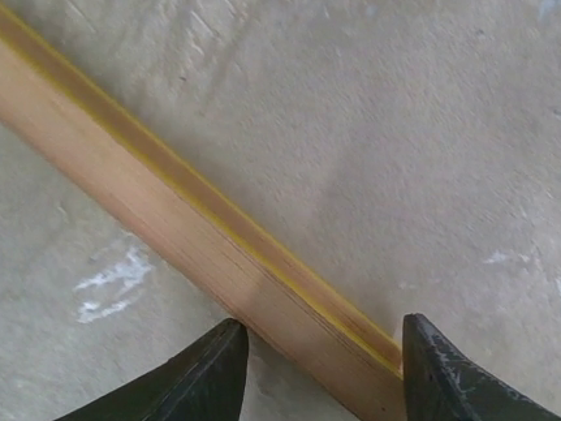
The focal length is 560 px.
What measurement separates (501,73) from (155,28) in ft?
0.319

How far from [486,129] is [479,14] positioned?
3.2 cm

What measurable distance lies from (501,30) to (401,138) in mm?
43

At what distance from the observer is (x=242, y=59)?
15.8 centimetres

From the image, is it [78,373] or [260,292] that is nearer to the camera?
[260,292]

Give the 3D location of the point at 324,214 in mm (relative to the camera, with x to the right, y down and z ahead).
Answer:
(13, 1, 158)

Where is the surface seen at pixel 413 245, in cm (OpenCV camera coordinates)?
(3.8, 1.0, 15.7)

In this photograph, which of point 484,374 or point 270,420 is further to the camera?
point 270,420

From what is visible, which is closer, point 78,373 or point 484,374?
point 484,374

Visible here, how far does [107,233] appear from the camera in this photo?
160mm

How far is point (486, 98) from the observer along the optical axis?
15.5 cm

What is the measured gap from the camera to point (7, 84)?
0.461 feet

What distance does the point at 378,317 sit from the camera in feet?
0.518

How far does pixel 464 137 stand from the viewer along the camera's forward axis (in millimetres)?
156

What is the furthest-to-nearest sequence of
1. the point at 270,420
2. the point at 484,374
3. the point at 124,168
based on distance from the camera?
the point at 270,420
the point at 124,168
the point at 484,374

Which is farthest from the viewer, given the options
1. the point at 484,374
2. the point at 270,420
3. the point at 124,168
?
the point at 270,420

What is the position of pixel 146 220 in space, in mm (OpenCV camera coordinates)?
(-32, 3, 141)

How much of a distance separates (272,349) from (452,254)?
5.8cm

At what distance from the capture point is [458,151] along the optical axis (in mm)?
156

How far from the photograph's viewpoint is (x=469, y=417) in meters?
0.076

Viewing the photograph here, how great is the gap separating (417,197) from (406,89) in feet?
0.100

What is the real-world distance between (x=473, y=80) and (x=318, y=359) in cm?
8.9

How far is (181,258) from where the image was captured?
142 millimetres
